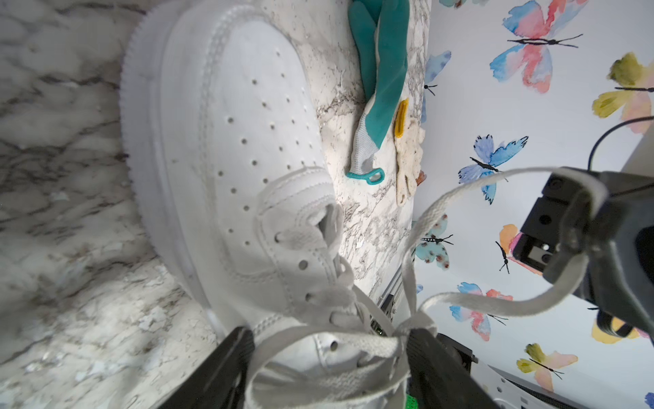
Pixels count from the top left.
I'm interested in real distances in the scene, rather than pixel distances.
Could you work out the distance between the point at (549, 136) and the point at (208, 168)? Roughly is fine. about 24in
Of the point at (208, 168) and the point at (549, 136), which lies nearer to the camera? the point at (208, 168)
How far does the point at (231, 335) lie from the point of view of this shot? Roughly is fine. about 3in
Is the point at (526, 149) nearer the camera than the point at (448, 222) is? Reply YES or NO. YES
